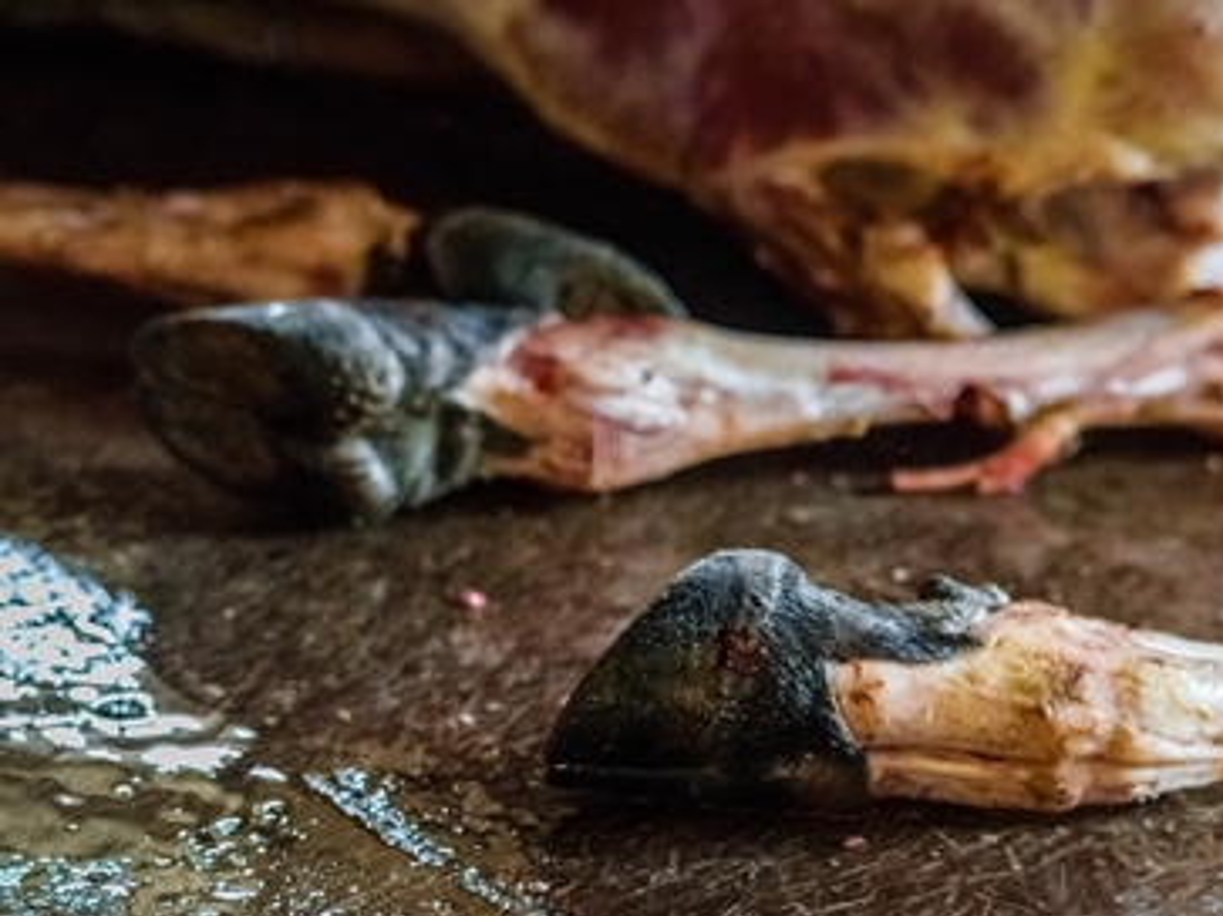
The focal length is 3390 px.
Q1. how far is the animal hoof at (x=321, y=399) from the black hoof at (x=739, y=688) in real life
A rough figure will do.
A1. 21 cm.

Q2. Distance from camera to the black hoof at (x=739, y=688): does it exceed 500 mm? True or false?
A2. True.

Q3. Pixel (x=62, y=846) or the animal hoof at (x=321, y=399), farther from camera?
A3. The animal hoof at (x=321, y=399).

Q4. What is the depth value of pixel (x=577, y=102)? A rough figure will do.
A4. 130 cm.

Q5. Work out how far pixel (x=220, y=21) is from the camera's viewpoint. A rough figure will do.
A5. 151 cm.

